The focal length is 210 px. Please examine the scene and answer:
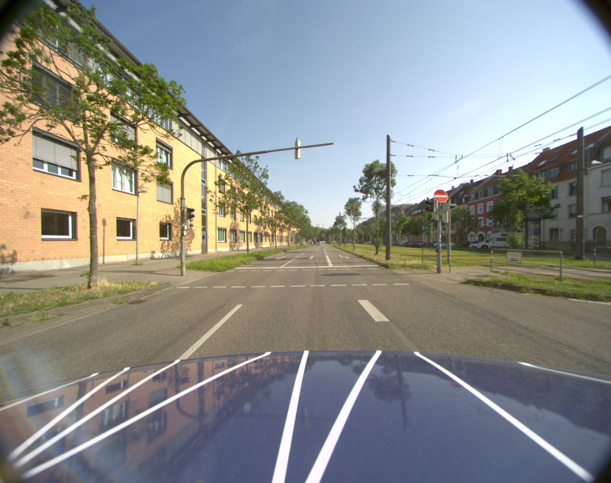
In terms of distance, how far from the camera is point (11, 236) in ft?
30.6

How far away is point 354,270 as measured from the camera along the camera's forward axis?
11642 millimetres

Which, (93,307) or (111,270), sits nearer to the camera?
(93,307)

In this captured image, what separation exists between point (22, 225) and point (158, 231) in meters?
8.11

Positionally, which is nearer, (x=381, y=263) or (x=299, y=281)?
(x=299, y=281)

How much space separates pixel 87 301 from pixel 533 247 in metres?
39.8

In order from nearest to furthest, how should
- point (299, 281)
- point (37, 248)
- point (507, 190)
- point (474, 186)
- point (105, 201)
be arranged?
point (299, 281) → point (37, 248) → point (105, 201) → point (507, 190) → point (474, 186)

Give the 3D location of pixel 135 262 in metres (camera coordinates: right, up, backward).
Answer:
(-10.23, -1.14, -12.82)

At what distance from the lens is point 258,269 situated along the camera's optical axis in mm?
13075

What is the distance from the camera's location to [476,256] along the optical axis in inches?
697

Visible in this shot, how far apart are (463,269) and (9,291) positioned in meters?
17.5

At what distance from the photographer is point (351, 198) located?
32227 mm

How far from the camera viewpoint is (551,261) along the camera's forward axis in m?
13.3

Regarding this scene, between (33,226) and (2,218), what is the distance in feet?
3.31

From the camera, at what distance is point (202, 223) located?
2415 cm

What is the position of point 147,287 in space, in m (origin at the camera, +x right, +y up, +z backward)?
(-5.64, -1.53, -7.62)

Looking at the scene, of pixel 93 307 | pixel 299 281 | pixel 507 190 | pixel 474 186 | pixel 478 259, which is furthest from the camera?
pixel 474 186

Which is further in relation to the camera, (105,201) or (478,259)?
(478,259)

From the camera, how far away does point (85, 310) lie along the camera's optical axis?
529 cm

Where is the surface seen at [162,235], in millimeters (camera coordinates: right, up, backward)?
(-13672, 783, -20343)

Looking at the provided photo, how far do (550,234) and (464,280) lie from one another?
43.0m

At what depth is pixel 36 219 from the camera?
399 inches

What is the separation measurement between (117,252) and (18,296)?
29.7 feet
